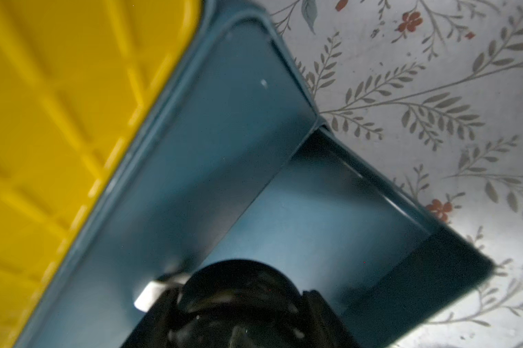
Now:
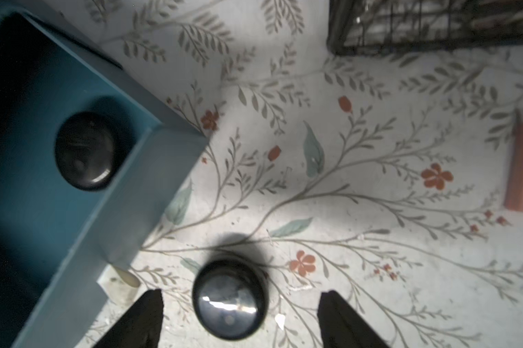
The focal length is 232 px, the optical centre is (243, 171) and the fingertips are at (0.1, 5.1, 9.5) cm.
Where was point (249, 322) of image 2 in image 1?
out of view
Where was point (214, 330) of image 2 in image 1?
out of view
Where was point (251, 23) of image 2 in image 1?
[512, 108]
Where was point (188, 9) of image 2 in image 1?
[417, 88]
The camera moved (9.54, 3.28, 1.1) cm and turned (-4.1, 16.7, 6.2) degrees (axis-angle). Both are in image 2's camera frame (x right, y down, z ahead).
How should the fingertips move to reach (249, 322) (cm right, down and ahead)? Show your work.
In image 1: out of view, so can't triangulate
Depth ≈ 13.5 cm
Right of the camera ≈ 0.4 cm
Down from the camera ≈ 8.2 cm
From the fingertips = (right, down, depth) - fingertips = (0.4, 8.2, 13.5) - (0.1, 5.1, 9.5) = (0.3, 3.1, 4.0) cm
Would closing now pinch that exact spot? no
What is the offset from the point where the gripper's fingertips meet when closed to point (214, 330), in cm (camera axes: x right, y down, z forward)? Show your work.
In image 1: out of view, so can't triangulate
Depth ≈ 13.9 cm
Right of the camera ≈ -1.7 cm
Down from the camera ≈ 8.9 cm
From the fingertips = (right, down, depth) - fingertips = (-1.7, 8.9, 13.9) - (0.1, 5.1, 9.5) = (-1.8, 3.8, 4.4) cm
Would closing now pinch that exact spot? no
